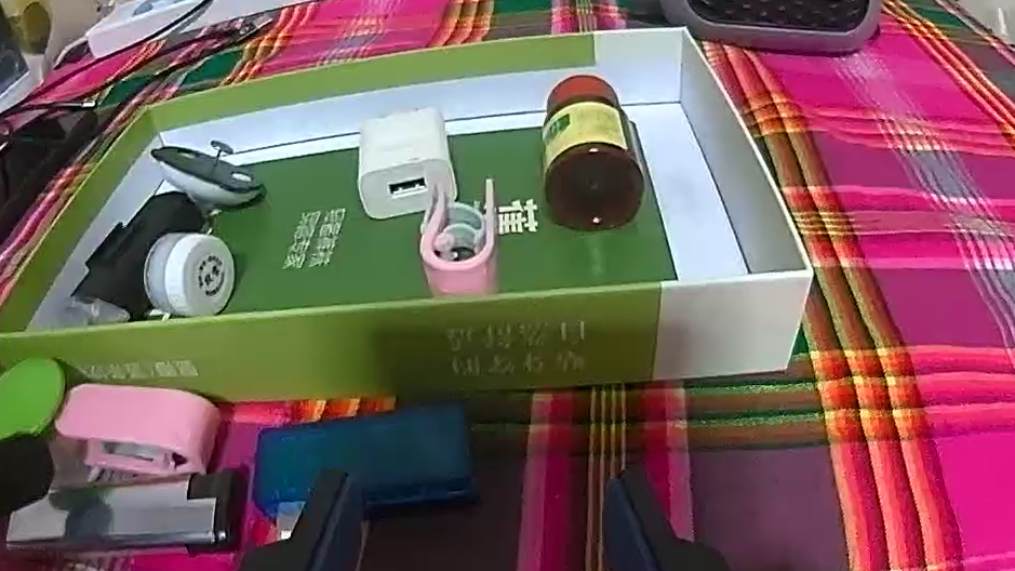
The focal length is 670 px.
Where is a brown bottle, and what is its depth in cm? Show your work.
Pixel: (591, 177)
Opposite edges: (544, 153), (633, 151)
Apparent span = sqrt((633 - 544)^2 + (153 - 151)^2) = 89 px
Actual span ≈ 2.7 cm
Distance from the camera = focal length * actual span / apparent span = 670 * 2.7 / 89 = 20.3 cm
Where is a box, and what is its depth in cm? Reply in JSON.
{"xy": [730, 309], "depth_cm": 14.6}
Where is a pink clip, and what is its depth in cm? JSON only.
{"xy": [147, 432], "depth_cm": 15.5}
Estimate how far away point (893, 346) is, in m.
0.16
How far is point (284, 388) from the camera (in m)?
0.17
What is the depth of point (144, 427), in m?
0.16
